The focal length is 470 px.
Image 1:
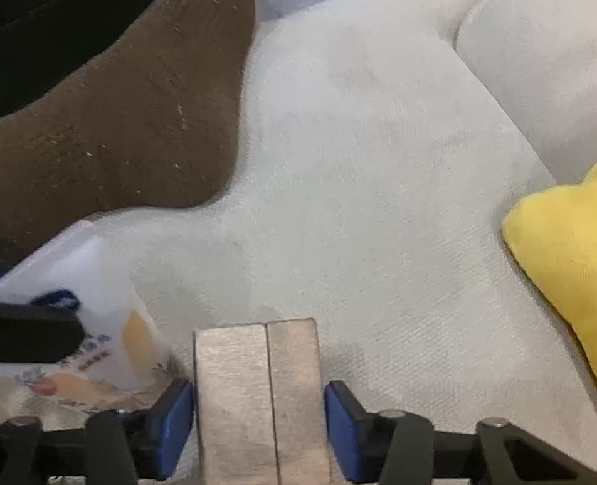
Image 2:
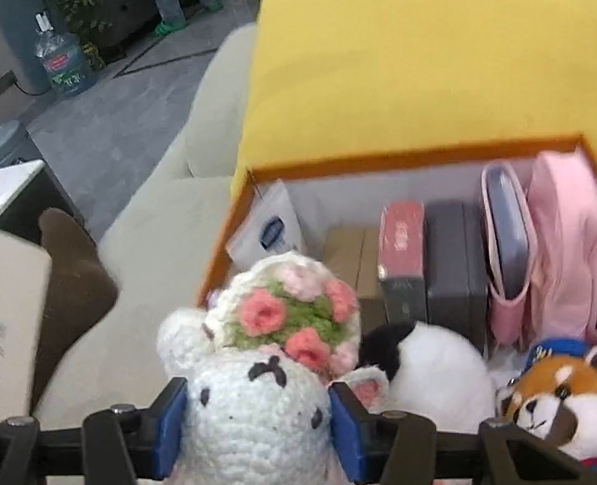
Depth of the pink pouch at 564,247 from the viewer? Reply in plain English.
Its depth is about 20.3 cm.

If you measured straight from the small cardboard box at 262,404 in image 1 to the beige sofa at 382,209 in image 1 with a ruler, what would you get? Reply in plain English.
Close to 15.0 cm.

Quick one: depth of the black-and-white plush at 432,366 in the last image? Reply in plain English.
20.2 cm.

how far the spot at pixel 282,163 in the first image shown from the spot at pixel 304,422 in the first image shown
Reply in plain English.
That's roughly 16.2 cm.

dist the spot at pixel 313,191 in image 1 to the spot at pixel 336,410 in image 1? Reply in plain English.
Estimated: 15.4 cm.

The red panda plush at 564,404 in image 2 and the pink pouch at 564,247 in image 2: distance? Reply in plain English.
Around 7.7 cm, point to point.

